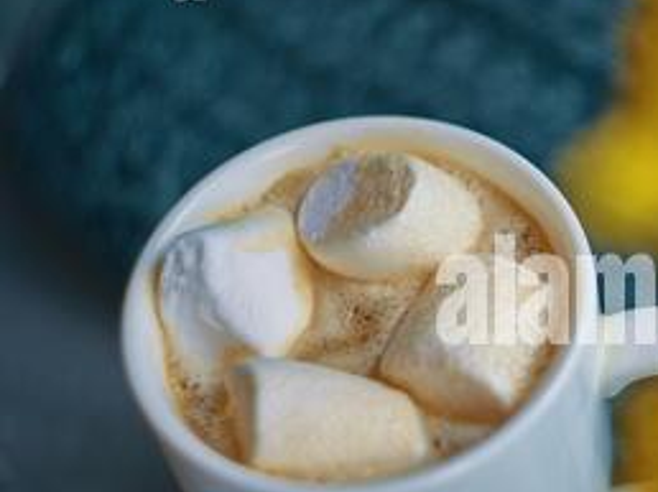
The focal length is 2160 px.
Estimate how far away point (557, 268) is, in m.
0.387
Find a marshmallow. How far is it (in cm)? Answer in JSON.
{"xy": [322, 421], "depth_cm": 36.3}
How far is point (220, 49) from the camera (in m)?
0.531
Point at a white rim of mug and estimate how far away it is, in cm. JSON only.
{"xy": [365, 488], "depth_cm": 36.1}
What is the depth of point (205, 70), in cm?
52.8
